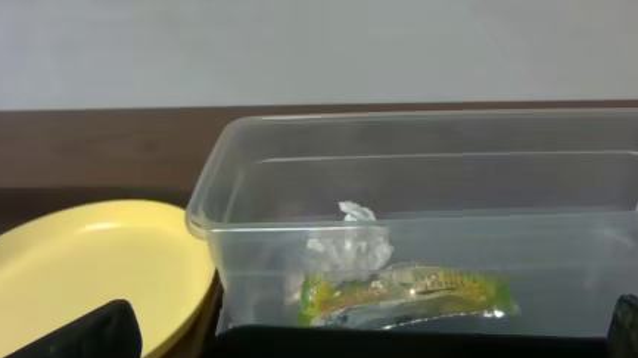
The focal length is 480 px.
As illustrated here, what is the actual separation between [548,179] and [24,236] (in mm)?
405

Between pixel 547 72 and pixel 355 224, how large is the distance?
18.15 inches

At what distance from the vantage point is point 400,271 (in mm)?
271

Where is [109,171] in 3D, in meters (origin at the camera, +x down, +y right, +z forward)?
(-0.008, -0.212, 0.509)

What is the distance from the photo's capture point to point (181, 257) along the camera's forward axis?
37.2 cm

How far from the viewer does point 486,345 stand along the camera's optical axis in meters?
0.243

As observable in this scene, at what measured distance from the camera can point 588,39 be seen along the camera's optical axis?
55.3cm

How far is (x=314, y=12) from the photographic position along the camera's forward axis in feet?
1.854

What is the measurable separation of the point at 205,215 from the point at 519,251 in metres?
0.170

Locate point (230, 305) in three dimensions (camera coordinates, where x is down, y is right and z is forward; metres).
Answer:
(0.077, -0.053, 0.299)

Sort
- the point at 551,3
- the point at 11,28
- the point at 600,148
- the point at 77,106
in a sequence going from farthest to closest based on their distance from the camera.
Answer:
the point at 77,106 > the point at 11,28 > the point at 551,3 > the point at 600,148

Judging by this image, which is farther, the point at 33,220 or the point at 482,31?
the point at 482,31

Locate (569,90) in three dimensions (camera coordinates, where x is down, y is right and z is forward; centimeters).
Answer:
(-11.5, 32.6, 59.1)

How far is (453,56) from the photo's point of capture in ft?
1.903

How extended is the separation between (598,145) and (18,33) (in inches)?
25.56

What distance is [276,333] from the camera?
0.856 ft

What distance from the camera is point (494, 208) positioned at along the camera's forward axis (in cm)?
37.2

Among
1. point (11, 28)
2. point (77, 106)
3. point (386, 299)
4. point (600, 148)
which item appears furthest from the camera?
point (77, 106)

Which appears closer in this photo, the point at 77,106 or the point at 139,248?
the point at 139,248

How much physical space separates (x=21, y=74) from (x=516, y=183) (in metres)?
0.613

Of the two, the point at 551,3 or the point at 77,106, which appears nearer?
the point at 551,3

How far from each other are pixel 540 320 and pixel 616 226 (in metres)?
0.077

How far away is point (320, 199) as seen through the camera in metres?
0.367
